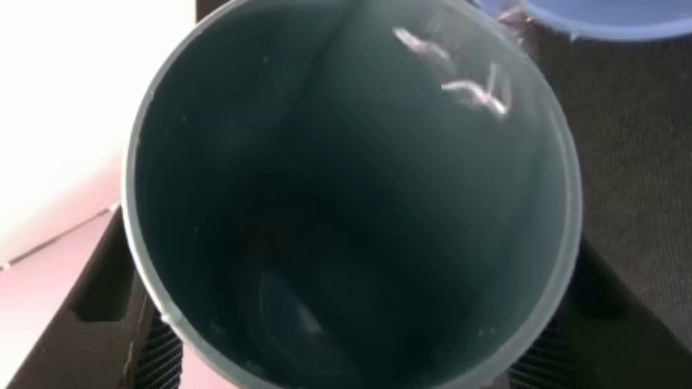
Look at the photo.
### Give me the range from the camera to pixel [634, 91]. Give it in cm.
21.3cm.

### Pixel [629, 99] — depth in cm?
21.5cm.

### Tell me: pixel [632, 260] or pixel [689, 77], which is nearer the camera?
Pixel [689, 77].

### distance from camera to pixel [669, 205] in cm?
22.7cm.

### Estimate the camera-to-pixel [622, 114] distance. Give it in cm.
22.1cm.

